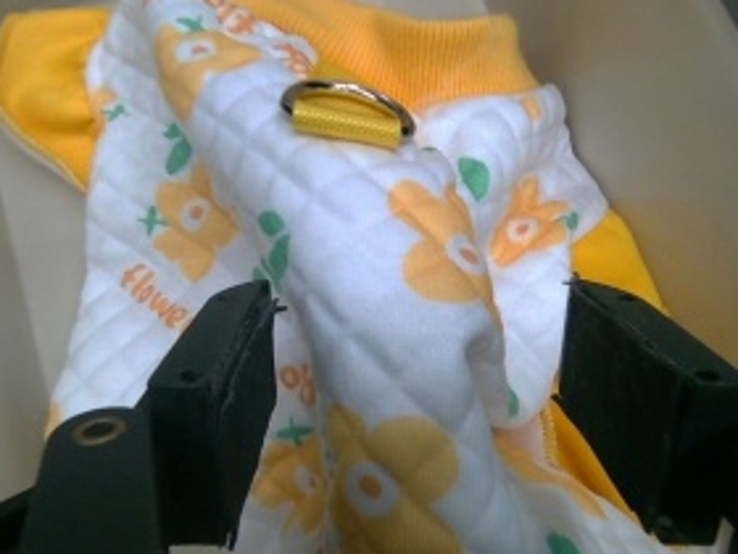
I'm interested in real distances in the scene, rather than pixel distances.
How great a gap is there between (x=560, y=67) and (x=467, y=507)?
140 mm

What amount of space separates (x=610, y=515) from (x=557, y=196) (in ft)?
0.274

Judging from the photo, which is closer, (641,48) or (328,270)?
(328,270)

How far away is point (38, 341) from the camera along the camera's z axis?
16.7cm

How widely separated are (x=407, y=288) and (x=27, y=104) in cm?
14.7

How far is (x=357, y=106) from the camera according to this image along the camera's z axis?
0.356ft

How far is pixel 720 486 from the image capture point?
0.238 feet

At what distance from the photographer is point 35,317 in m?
0.169

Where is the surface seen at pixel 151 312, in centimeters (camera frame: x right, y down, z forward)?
(-5.6, 0.9, 14.7)

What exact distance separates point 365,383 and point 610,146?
11.6 centimetres

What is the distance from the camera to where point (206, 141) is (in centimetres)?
12.0

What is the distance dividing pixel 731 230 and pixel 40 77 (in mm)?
194

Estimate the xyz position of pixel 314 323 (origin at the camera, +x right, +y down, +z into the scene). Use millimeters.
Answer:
(-9, 8, 92)

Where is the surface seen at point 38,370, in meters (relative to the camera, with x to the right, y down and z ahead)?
(-0.096, 0.027, 0.164)

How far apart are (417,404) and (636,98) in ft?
0.360

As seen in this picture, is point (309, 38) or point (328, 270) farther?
point (309, 38)

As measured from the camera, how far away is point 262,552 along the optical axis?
0.137m

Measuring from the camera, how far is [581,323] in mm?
96

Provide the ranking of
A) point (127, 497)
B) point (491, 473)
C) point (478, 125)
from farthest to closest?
point (478, 125), point (491, 473), point (127, 497)

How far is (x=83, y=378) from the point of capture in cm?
14.2

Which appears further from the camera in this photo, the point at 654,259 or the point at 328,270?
the point at 654,259

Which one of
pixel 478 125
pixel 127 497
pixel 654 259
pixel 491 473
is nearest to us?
pixel 127 497

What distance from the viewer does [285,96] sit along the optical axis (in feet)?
0.353
